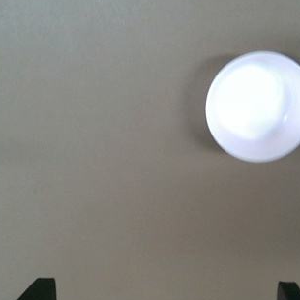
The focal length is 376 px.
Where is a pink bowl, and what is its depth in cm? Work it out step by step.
Pixel: (260, 106)
Edges: (261, 51), (261, 162)
Apparent size = 162 - 51 = 111 px
True size: about 12.2 cm
Depth = focal length * true size / apparent size = 376 * 12.2 / 111 = 41.3 cm
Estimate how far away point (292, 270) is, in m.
0.514
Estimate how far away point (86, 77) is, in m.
0.438
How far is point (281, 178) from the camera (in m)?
0.475
